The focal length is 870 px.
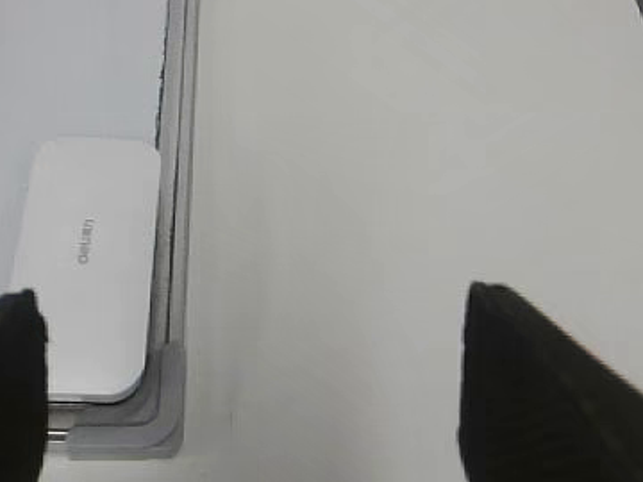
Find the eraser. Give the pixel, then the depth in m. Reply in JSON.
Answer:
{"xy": [93, 268], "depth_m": 0.386}

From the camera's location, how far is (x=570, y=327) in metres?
0.45

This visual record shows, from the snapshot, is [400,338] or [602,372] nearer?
[602,372]

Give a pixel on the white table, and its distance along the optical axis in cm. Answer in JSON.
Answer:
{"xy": [400, 127], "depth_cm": 49.7}

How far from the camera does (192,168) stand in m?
0.46

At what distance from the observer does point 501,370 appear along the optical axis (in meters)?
0.11

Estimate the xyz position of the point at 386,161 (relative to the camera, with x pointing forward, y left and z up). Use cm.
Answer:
(48.3, -3.6, 4.4)

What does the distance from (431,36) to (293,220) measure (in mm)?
164

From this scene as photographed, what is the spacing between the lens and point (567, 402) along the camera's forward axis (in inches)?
3.63

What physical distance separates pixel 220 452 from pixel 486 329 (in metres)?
0.30

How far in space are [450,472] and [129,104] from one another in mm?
246

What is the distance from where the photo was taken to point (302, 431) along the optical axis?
401 mm

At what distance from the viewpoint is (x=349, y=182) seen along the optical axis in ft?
1.55

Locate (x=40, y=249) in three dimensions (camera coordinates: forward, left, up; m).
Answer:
(0.388, 0.126, -0.004)

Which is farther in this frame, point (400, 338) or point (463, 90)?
point (463, 90)

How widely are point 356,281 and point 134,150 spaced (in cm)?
12.8

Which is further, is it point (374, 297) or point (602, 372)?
point (374, 297)

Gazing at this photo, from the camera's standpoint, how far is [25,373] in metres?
0.11

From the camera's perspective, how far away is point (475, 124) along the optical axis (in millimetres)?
506
